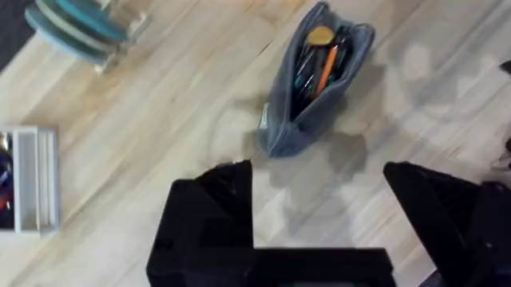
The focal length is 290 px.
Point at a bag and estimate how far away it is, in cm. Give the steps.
Location: (299, 119)
Edges: (273, 157), (343, 19)
Size in the image = sqrt((343 - 273)**2 + (157 - 19)**2) = 155 px
True size ~ 22.9 cm
Depth = focal length * true size / size in the image = 290 * 22.9 / 155 = 42.8 cm
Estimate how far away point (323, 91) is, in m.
0.39
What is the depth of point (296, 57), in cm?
43.4
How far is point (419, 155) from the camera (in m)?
0.46
